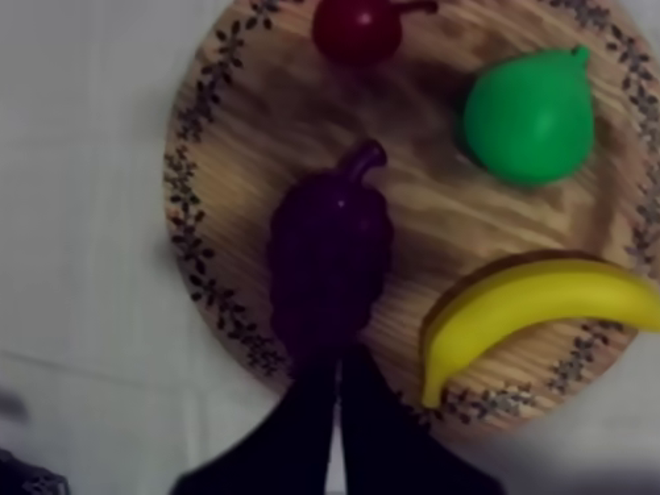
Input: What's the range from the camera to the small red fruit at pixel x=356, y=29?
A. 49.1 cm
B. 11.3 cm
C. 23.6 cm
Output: C. 23.6 cm
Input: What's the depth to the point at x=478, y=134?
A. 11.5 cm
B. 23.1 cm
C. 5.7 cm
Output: B. 23.1 cm
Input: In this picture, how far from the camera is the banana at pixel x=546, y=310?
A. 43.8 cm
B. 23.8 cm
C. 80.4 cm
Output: B. 23.8 cm
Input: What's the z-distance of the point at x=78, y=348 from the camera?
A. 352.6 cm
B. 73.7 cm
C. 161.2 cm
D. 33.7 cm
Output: D. 33.7 cm
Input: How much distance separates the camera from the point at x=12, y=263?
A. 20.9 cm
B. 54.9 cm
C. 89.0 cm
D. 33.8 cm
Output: D. 33.8 cm
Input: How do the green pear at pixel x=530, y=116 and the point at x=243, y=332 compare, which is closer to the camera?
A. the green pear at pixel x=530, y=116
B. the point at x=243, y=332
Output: A. the green pear at pixel x=530, y=116
